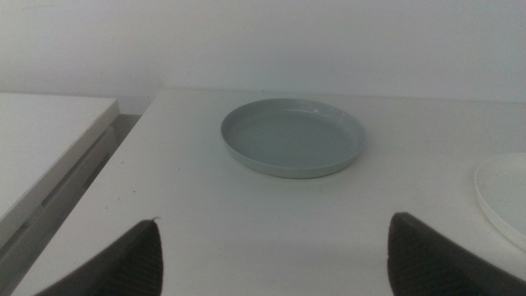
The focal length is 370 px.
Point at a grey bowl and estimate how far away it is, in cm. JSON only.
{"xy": [294, 138], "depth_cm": 48.3}
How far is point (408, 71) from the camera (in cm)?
59.0
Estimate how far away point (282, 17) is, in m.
0.555
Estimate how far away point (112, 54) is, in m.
0.596
